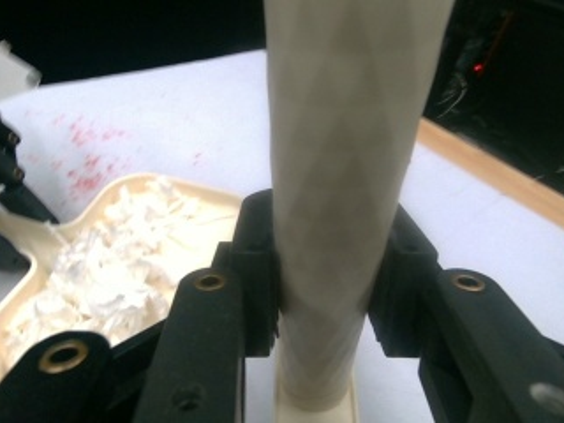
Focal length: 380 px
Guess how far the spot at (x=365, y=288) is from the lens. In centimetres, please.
8.2 cm

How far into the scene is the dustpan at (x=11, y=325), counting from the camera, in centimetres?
21.4 cm

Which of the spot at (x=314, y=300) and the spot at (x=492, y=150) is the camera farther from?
the spot at (x=492, y=150)

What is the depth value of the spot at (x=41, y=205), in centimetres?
25.0 cm

